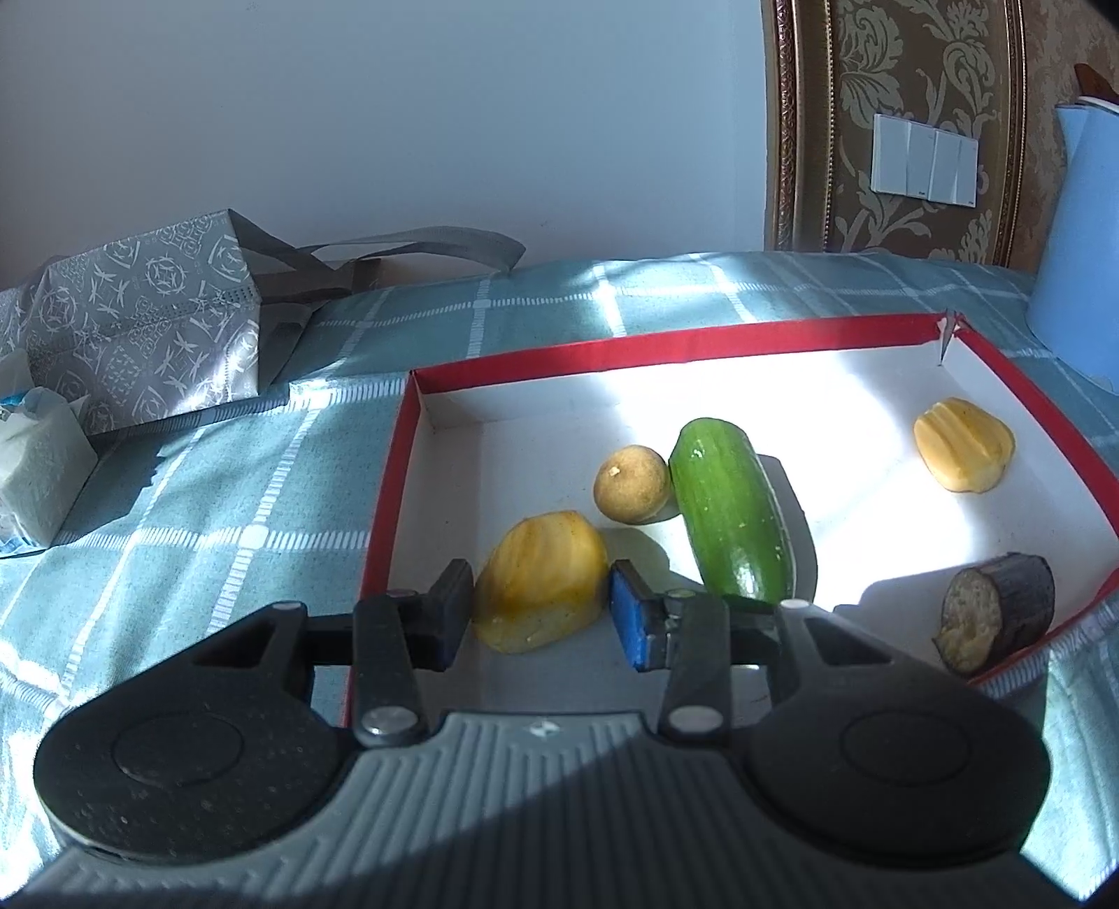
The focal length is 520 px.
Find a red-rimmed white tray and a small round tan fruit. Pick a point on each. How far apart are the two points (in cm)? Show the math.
Red-rimmed white tray: at (671, 338), depth ≈ 24.1 cm
Small round tan fruit: at (631, 482), depth ≈ 17.9 cm
Difference in the image plane ≈ 7.1 cm
Depth difference = 24.1 − 17.9 = 6.2 cm
Total distance = √(difference in the image plane² + depth difference²) = √(7.1² + 6.2²) = 9.4 cm
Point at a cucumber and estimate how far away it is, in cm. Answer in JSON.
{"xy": [731, 510], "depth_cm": 15.4}
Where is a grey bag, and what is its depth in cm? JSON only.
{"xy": [146, 328], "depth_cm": 26.6}
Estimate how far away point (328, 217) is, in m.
0.51
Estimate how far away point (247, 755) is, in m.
0.05
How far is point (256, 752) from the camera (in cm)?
4.9
